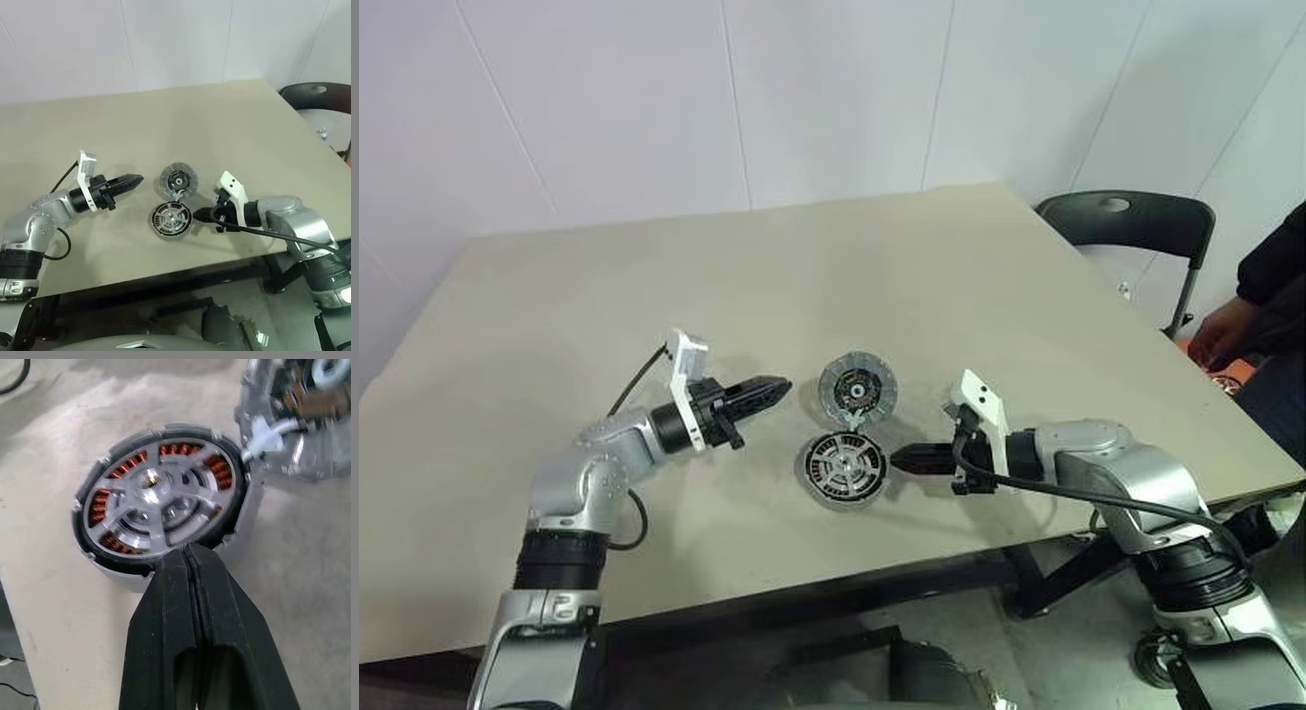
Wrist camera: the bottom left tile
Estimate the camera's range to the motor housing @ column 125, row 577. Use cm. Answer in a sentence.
That's 13.1cm.
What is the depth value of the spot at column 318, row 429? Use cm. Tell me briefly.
Maybe 12.2cm.
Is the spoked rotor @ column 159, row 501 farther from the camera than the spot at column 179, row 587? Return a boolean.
true
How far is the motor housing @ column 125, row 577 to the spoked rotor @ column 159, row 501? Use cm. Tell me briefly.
Straight line: 3.8cm.
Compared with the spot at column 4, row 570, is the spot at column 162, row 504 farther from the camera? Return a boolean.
false
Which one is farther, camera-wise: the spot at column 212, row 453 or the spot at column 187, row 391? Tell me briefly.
The spot at column 187, row 391, I'd say.
